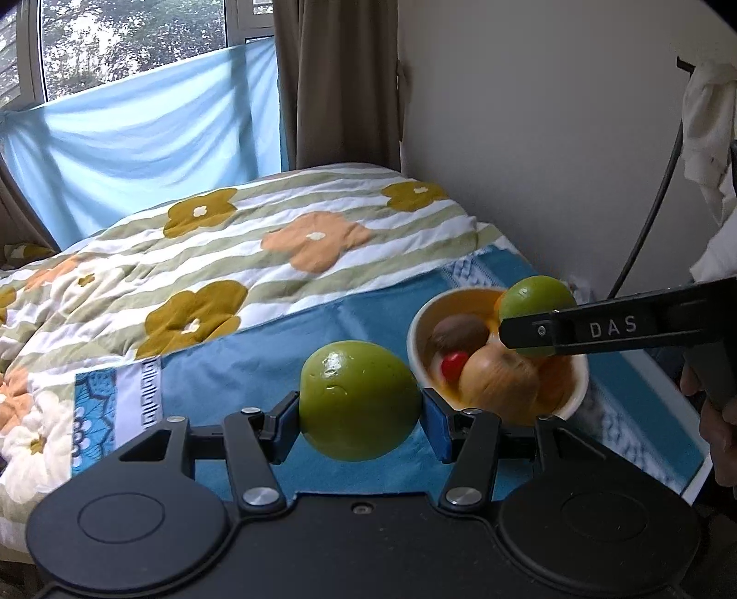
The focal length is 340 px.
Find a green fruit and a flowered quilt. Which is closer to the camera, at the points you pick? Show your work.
Green fruit: at (359, 396), depth ≈ 12.5 cm
Flowered quilt: at (198, 269), depth ≈ 81.9 cm
Compare the depths: 12.5 < 81.9
Closer to the camera: green fruit
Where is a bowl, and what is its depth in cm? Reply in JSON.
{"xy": [472, 300], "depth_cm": 40.8}
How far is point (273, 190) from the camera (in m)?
1.12
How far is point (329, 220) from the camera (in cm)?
97.8
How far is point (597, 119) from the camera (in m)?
0.62
